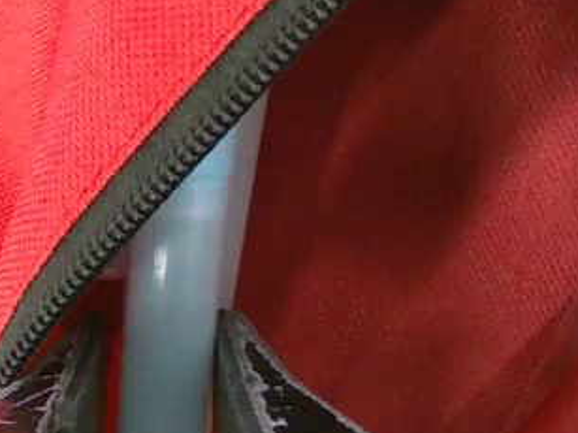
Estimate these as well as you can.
Answer this for the image: the spot at <176, 377> closer to the camera than the spot at pixel <34, 189>? Format: JSON
=> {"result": false}
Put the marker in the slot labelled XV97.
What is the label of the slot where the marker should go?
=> The marker should go in the slot labelled XV97.
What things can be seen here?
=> A fabric pouch, a zipper, a smooth pale tube-like object and gripper fingers.
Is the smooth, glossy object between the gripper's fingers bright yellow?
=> No, it's pale blue-grey.
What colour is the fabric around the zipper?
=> The fabric is red.
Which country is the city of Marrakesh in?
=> Morocco
How far does the camera sit from the spot at pixel <211, 160>? (Unit: inches) Format: JSON
=> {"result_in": 4.9}
